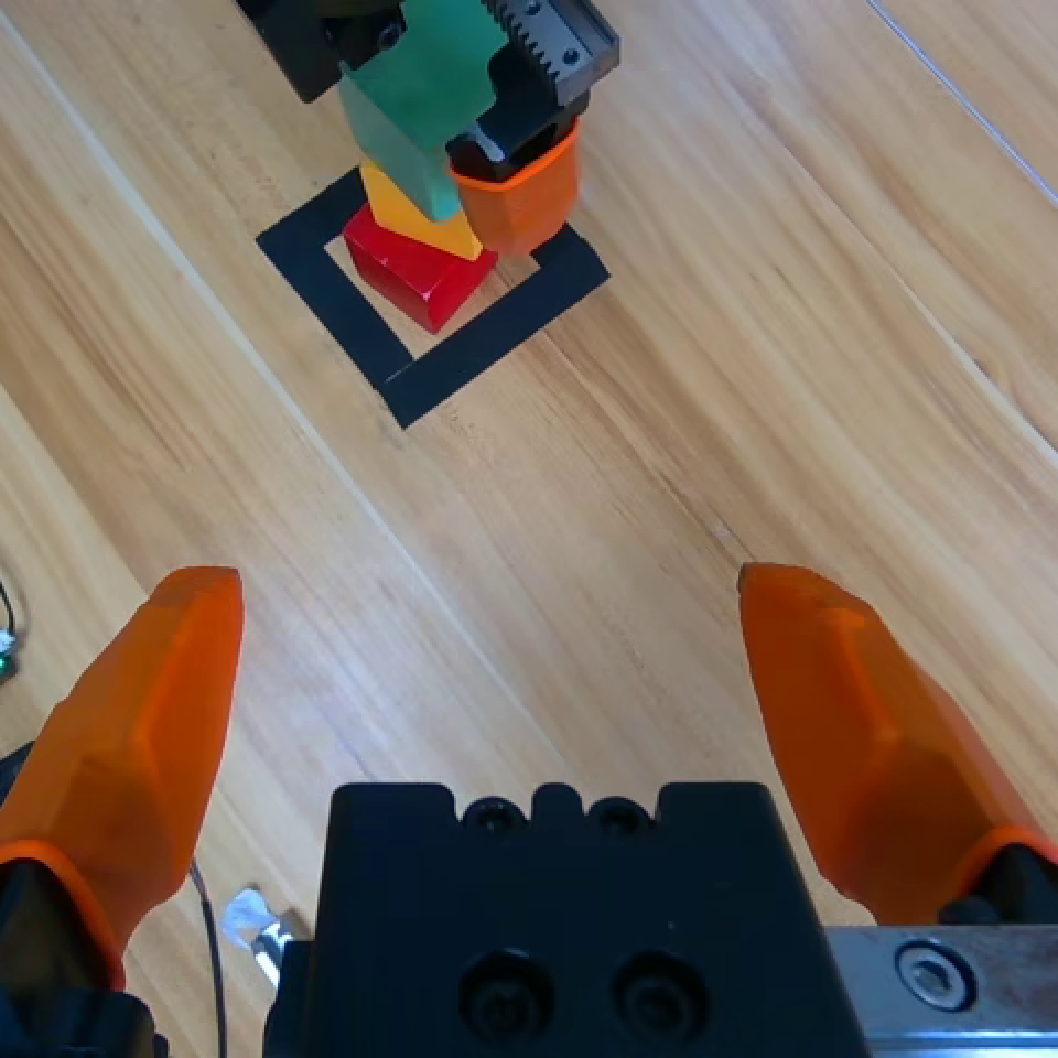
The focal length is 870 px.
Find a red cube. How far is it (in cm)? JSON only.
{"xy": [426, 281], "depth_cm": 30.3}
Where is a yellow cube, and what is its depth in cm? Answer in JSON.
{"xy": [393, 214], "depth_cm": 29.4}
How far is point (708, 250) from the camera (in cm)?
34.0
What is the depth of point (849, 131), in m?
0.342
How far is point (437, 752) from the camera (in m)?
0.326
